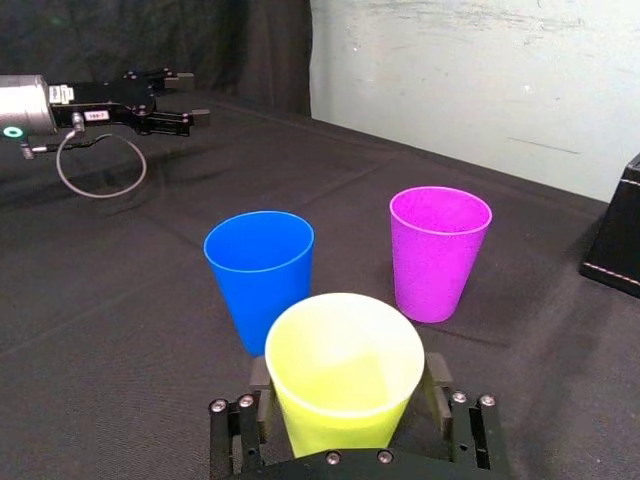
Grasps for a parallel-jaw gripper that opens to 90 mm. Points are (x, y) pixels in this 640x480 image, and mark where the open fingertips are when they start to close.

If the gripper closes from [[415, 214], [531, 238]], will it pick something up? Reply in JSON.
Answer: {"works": false, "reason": "slips"}

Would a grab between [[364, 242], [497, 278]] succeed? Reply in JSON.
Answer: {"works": true}

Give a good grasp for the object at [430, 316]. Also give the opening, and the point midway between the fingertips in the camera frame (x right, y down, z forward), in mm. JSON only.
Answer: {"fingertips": [[372, 236], [499, 255]], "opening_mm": 85, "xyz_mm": [75, 0, 270]}

